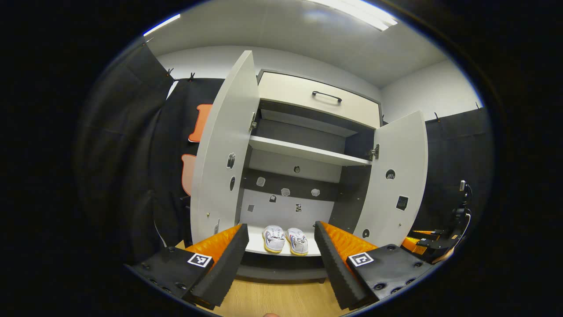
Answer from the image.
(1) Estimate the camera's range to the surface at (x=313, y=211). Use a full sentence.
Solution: The image puts the surface at (x=313, y=211) at a depth of 71.0 cm.
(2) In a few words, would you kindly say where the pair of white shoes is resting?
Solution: On the cabinet's bottom shelf
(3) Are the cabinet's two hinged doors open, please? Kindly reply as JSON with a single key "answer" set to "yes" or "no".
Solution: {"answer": "yes"}
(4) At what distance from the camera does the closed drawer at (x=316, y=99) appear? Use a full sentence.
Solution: The distance between the lens and the closed drawer at (x=316, y=99) is 45.5 cm.
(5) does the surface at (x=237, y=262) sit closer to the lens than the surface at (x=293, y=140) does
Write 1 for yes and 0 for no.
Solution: 1
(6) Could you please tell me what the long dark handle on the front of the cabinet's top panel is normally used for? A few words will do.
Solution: Pulling the drawer open
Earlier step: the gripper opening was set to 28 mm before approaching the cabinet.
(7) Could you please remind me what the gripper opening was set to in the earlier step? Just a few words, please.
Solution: 28 mm
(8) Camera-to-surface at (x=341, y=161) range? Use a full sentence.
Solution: Measured from the camera, the surface at (x=341, y=161) is 55.4 cm away.
